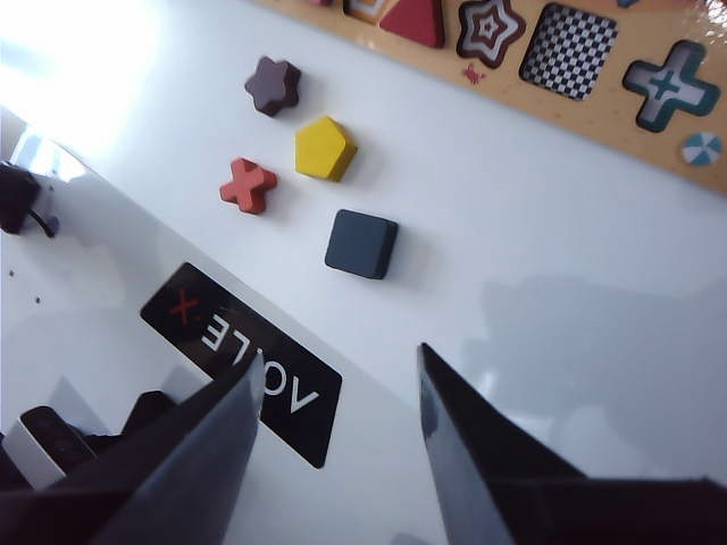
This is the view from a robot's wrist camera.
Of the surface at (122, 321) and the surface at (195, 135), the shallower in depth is the surface at (195, 135).
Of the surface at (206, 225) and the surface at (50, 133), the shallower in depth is the surface at (206, 225).
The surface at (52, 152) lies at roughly 18 inches from the camera.
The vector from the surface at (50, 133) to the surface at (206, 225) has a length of 7 inches.
